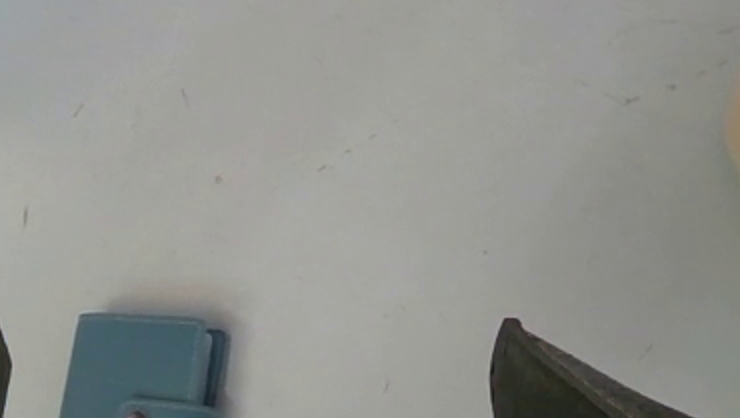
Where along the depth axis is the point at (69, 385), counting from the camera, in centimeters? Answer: Around 40.5cm.
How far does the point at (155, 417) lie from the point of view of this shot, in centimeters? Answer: Estimated at 38.7cm.
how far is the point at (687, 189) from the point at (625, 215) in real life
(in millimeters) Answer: That's roughly 31mm.
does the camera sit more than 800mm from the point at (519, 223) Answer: No.
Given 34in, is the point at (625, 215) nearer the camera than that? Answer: Yes.
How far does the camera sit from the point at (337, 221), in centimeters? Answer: Roughly 44.4cm.
